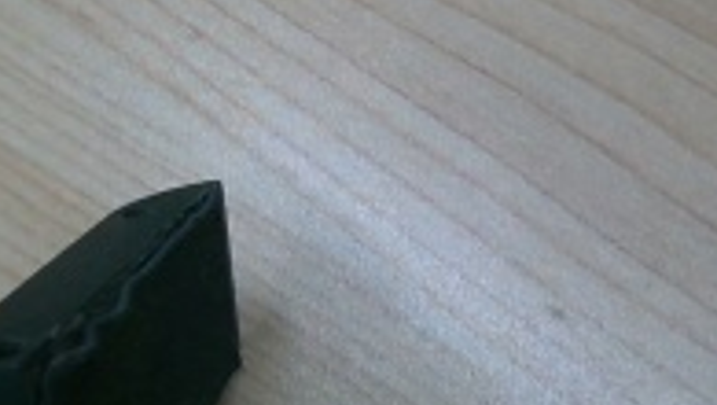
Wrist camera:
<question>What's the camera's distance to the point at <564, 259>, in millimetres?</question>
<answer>Approximately 102 millimetres.</answer>
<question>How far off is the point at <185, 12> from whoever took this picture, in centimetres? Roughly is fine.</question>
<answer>13 centimetres or so.</answer>
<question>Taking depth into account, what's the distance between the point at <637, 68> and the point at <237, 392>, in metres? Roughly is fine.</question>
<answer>Somewhere around 0.07 metres.</answer>
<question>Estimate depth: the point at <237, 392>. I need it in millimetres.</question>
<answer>Looks like 103 millimetres.</answer>
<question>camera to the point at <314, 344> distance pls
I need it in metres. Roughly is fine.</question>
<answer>Around 0.10 metres.</answer>
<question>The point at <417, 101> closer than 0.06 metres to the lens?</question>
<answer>No.</answer>
